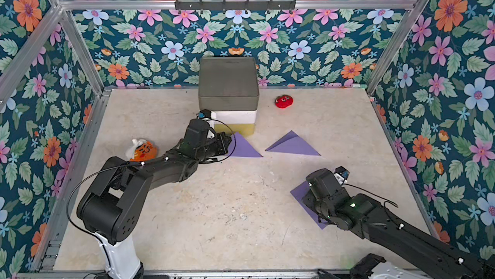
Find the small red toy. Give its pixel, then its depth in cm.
(285, 101), 114.1 cm
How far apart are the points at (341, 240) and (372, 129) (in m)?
0.47
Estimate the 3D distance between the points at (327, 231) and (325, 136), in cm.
34.9
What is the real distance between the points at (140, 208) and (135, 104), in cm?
72.7
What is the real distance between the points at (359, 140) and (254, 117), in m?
0.42
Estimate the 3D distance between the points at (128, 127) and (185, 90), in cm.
28.9
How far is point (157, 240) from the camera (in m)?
0.84
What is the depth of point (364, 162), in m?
1.00
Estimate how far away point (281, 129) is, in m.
1.09
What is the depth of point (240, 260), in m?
0.81
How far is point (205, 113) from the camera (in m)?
0.86
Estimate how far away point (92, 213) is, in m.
0.49
